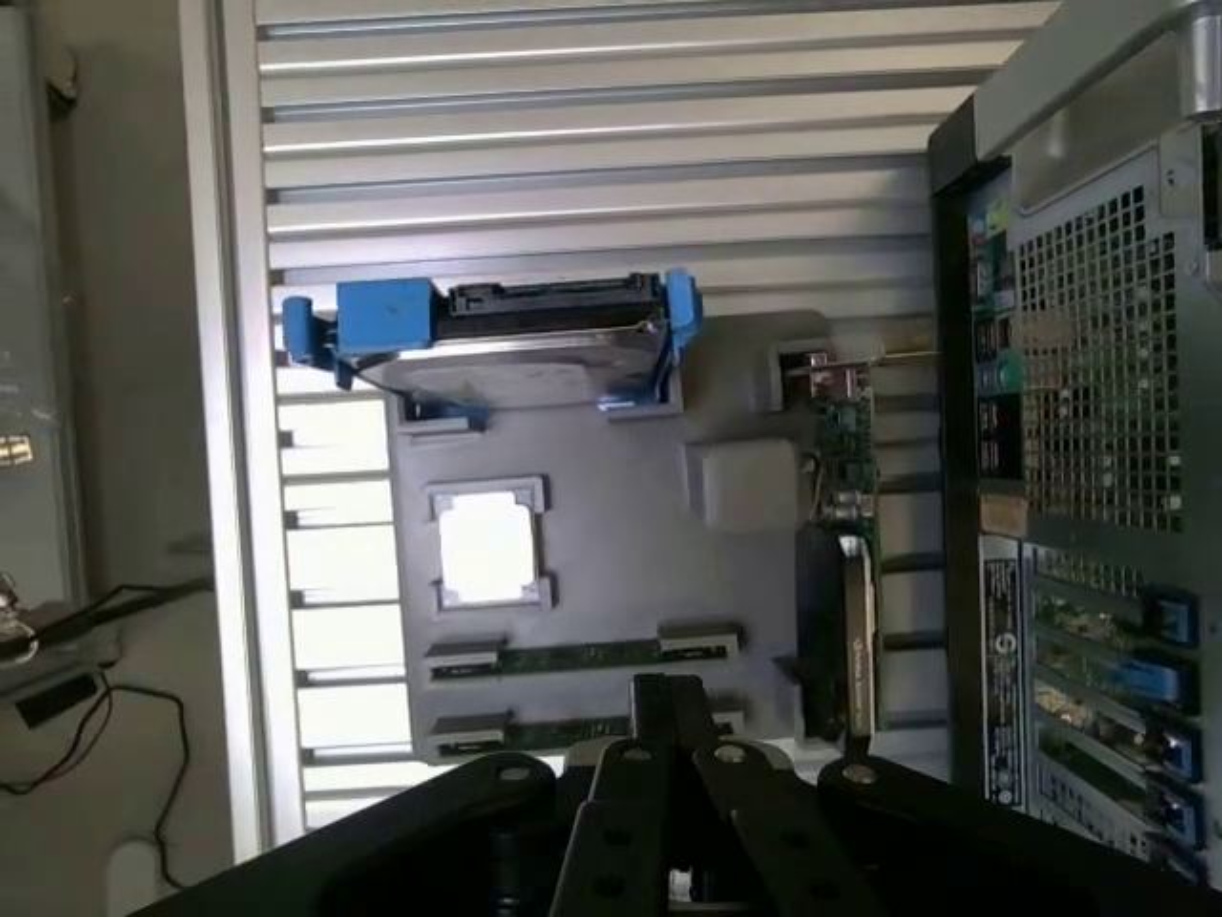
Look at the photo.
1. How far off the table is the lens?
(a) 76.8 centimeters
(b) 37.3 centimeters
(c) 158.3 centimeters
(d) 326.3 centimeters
(b)
